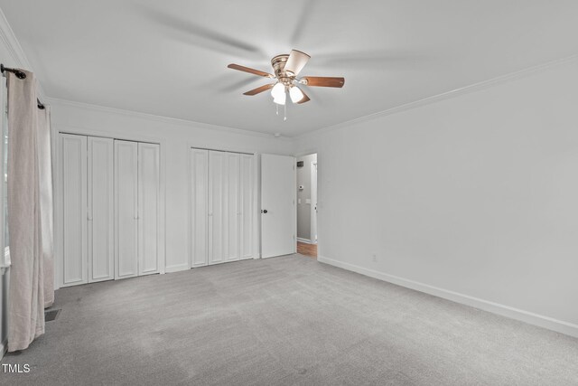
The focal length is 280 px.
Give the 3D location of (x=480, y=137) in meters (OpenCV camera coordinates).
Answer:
(2.13, -0.61, 3.11)

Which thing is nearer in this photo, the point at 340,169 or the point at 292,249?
the point at 340,169

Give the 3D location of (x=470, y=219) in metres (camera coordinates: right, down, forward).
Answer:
(2.08, 0.30, 3.21)

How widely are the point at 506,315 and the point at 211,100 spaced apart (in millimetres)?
4155

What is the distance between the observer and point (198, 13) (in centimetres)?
189

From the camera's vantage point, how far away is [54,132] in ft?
12.0

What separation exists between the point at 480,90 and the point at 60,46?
4084 mm

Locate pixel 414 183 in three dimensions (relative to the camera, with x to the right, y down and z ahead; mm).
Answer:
(1682, -134, 3760)

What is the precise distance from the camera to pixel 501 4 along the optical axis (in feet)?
5.89

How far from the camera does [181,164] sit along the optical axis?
181 inches

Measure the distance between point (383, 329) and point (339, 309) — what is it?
554 mm

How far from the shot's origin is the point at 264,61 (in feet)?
8.36

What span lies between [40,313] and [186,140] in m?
2.99

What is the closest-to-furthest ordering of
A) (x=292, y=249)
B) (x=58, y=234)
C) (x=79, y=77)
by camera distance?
(x=79, y=77)
(x=58, y=234)
(x=292, y=249)

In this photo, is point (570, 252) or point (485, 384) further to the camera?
point (570, 252)

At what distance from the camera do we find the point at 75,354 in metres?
2.20

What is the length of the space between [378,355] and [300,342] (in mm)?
642

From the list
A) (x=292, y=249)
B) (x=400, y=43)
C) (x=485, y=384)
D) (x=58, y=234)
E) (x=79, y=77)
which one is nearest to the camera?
(x=485, y=384)

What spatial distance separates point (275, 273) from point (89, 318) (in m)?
2.43

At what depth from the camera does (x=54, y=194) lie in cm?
362

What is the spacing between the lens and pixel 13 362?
6.85ft

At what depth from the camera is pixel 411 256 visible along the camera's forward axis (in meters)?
3.78

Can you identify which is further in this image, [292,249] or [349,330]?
[292,249]
